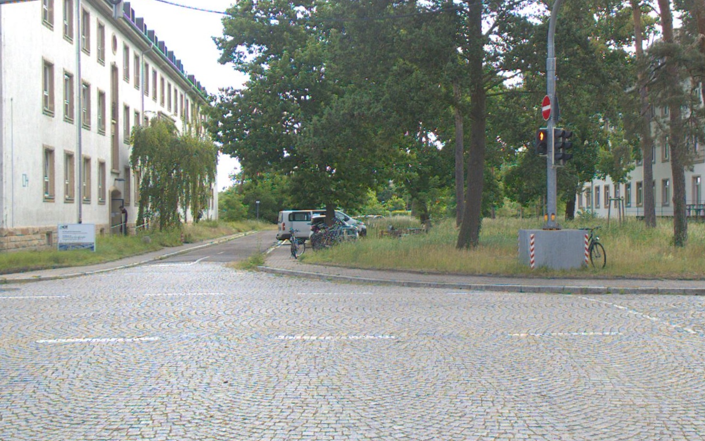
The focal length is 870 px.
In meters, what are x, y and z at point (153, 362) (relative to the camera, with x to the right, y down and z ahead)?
(-2.10, 1.43, 9.27)

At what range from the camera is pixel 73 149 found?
132 feet

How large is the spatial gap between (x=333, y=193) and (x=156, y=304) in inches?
1049

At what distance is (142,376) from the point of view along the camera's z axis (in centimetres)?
856

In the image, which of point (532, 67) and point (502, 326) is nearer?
point (502, 326)

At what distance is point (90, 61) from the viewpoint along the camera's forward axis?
4359 centimetres

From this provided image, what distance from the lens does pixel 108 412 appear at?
702 centimetres

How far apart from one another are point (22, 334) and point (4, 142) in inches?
864

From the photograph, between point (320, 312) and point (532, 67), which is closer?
point (320, 312)

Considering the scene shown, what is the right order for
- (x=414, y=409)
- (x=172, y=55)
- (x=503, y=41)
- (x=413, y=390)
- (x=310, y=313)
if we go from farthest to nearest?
1. (x=172, y=55)
2. (x=503, y=41)
3. (x=310, y=313)
4. (x=413, y=390)
5. (x=414, y=409)

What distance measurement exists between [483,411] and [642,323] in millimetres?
5986

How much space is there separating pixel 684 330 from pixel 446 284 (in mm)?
8760

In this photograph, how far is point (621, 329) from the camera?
11.6m

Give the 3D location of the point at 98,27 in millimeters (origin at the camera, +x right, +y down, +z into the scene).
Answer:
(-13041, -9435, 44897)

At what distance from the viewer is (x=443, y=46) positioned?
2750 centimetres

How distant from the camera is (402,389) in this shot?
7.78 metres

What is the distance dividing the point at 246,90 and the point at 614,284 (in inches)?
1163

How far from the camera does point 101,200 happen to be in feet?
151

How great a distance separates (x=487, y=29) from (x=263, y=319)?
18.9 meters

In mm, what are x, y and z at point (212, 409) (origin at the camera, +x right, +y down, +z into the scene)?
(-1113, 1431, 6957)

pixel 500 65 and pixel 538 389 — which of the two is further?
pixel 500 65

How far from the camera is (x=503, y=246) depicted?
93.4 ft

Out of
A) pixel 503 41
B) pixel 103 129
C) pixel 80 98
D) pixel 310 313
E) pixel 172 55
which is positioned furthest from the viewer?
pixel 172 55
